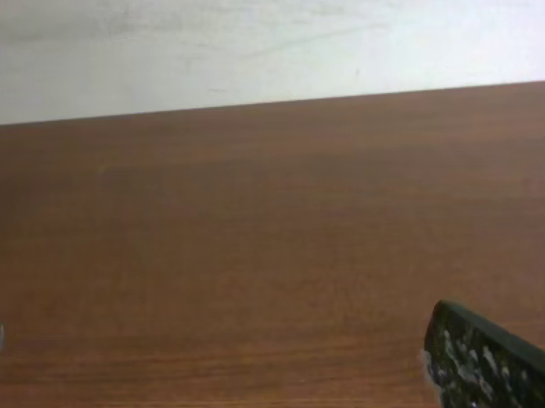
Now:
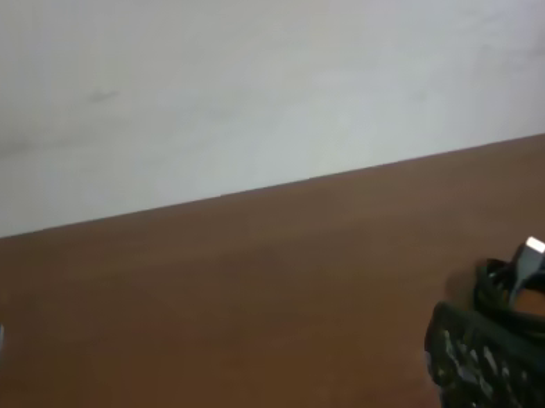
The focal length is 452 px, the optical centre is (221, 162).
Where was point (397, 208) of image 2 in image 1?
[529, 131]
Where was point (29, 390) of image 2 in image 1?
[124, 256]
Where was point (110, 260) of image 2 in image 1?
[203, 148]
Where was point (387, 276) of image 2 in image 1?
[511, 201]
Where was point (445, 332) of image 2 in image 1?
on the gripper
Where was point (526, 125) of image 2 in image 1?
out of view
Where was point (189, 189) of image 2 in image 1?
[288, 88]
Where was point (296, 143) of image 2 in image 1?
[415, 48]
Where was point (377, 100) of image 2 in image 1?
[525, 4]
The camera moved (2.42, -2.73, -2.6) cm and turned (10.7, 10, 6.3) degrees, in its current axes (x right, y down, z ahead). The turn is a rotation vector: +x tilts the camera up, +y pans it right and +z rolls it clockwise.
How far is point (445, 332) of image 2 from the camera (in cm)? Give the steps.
Same point in image 1: it moves with the camera, so can't triangulate
Depth: about 9.0 cm
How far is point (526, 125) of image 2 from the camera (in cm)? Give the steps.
Same point in image 1: out of view, so can't triangulate
Depth: about 71.4 cm
